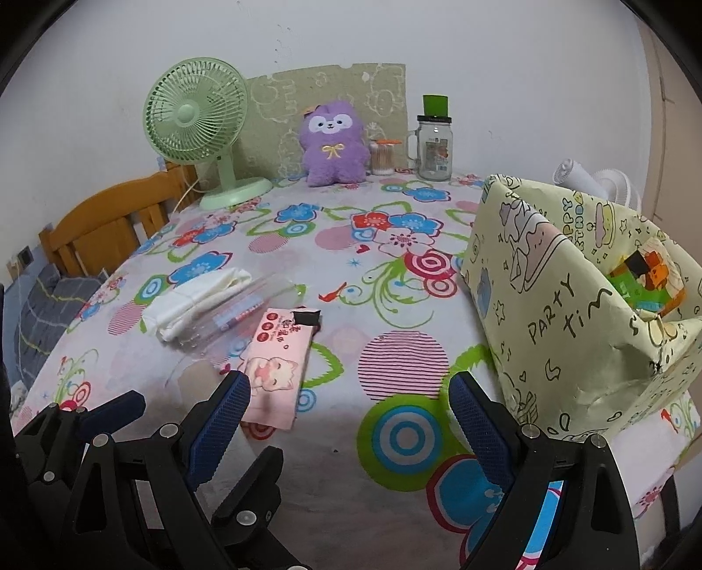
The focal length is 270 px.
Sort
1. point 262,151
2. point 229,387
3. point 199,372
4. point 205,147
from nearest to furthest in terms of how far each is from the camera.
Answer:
point 229,387 → point 199,372 → point 205,147 → point 262,151

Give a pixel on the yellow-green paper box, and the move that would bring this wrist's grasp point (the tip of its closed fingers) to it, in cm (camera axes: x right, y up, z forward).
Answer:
(566, 316), offset (7.8, 3.1, -5.4)

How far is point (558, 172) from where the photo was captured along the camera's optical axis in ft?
1.632

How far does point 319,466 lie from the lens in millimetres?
117

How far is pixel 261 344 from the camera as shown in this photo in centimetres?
17.0

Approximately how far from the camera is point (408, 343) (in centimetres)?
17.6

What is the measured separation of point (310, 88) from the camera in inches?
19.01

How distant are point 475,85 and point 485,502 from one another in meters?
0.775

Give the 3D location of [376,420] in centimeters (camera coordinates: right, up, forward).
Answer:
(1.5, -6.5, 13.5)

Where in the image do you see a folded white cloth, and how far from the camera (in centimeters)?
(193, 303), 17.1 centimeters

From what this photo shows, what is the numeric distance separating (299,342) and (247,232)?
0.821 feet

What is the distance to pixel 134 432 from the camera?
0.124 meters

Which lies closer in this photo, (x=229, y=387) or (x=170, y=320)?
(x=229, y=387)

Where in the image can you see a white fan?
[599, 177]

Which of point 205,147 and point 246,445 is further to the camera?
point 205,147

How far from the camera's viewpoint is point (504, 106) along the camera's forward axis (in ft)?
1.582

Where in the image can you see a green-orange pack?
(645,281)

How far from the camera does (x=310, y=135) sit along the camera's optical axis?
0.479m

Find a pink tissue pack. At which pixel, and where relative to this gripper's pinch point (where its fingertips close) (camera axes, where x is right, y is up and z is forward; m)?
[277,351], offset (-0.047, 0.004, 0.036)

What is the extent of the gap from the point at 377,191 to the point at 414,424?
0.414m

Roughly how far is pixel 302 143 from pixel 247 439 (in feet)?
1.836

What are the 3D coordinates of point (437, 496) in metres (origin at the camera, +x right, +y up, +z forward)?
(0.042, -0.092, 0.098)
